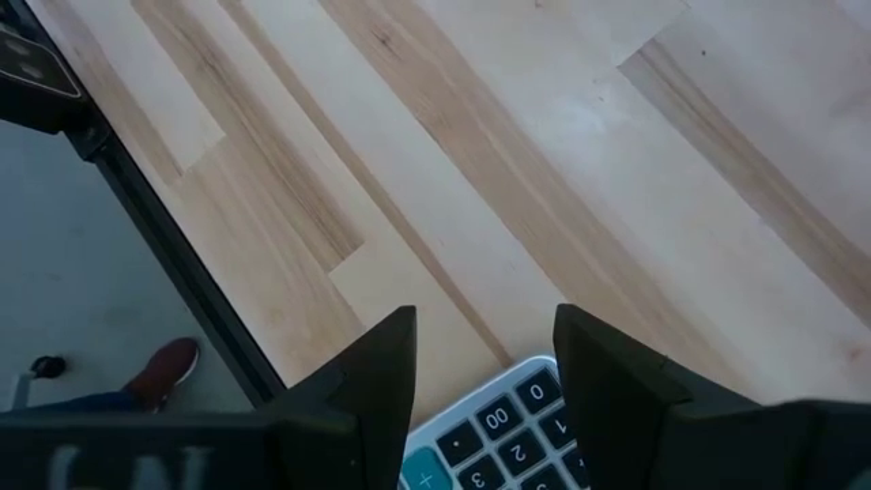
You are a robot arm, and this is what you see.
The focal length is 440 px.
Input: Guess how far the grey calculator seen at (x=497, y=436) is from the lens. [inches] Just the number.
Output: 7.6
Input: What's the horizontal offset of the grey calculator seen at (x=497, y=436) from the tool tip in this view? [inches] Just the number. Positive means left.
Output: -0.6
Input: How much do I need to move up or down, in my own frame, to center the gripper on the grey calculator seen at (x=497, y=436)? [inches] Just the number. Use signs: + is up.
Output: -3.6
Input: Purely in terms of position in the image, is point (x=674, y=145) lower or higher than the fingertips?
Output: higher
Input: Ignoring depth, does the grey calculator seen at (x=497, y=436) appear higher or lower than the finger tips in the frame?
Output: lower
